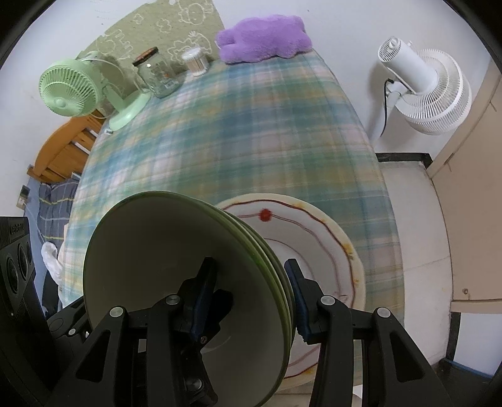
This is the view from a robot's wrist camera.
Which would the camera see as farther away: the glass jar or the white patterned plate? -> The glass jar
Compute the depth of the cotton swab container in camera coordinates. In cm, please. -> 35.4 centimetres
